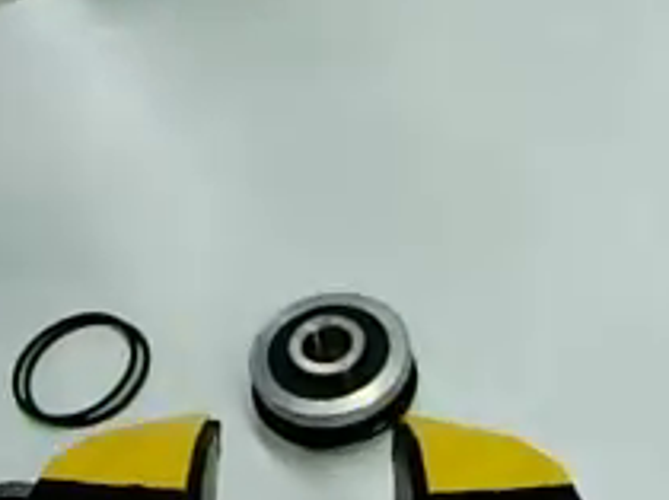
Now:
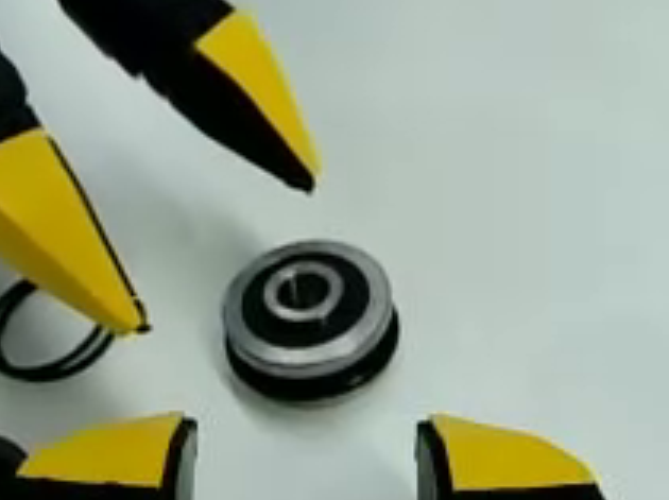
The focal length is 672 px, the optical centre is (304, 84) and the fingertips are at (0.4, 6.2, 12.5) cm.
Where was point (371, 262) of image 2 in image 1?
[390, 314]
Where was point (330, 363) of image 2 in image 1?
[354, 414]
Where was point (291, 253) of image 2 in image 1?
[314, 305]
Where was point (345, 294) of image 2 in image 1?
[367, 347]
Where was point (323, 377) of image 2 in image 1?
[347, 426]
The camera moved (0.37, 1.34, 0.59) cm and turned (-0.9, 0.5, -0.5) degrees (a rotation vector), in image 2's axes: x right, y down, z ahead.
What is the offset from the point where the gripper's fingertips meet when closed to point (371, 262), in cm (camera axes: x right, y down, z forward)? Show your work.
Match in image 1: (390, 314)
Lens distortion: too large to triangulate
Depth ≈ 16.3 cm
Right of the camera = (x - centre x) · depth / focal length = (371 - 304) · 16.3 / 672 = 1.6 cm
Down from the camera = (y - centre y) · depth / focal length = (262 - 84) · 16.3 / 672 = 4.3 cm
From the fingertips = (right, down, depth) - fingertips = (1.6, 4.3, 16.3) - (0.4, 6.2, 12.5) = (1.2, -1.9, 3.8) cm
Between the fingers? no
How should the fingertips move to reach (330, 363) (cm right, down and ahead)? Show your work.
Match in image 1: (354, 414)
Lens distortion: too large to triangulate
Depth ≈ 14.0 cm
Right of the camera ≈ 0.6 cm
Down from the camera ≈ 6.2 cm
From the fingertips = (right, down, depth) - fingertips = (0.6, 6.2, 14.0) - (0.4, 6.2, 12.5) = (0.2, 0.0, 1.5) cm
Between the fingers? maybe
